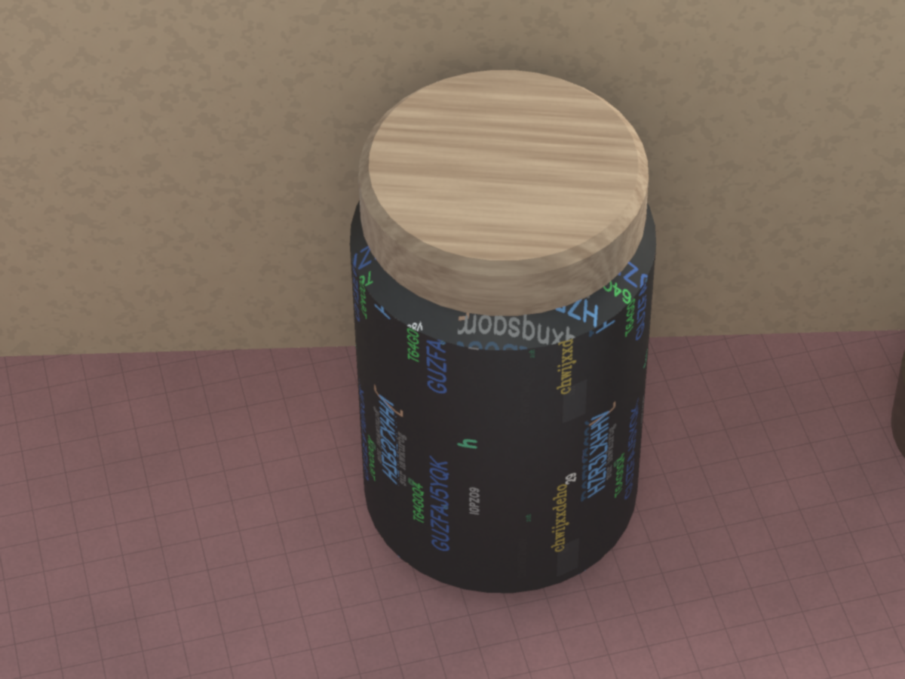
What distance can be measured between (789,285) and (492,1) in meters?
0.11

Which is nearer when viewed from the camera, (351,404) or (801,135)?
(801,135)

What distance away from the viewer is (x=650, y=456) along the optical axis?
56.1 cm

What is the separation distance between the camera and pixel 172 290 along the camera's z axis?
0.57 metres

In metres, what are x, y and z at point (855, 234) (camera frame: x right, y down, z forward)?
(0.090, -0.024, 0.560)

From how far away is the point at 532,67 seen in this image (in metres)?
0.52

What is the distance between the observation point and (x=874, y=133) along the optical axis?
1.761 feet

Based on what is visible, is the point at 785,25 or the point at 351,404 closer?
the point at 785,25

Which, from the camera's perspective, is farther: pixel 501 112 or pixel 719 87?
pixel 719 87

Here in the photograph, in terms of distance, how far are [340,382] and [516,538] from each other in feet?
0.26

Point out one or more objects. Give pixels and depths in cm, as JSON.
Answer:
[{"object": "jar", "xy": [501, 327], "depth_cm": 47.0}]

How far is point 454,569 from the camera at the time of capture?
1.725 ft

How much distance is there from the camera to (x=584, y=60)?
518mm

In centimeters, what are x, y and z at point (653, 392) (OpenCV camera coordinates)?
(4.6, 1.2, 57.3)

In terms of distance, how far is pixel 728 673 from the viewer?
52.3 centimetres

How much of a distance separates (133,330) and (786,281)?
15.0cm

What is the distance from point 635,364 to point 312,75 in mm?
91

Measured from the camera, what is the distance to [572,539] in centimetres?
52.1
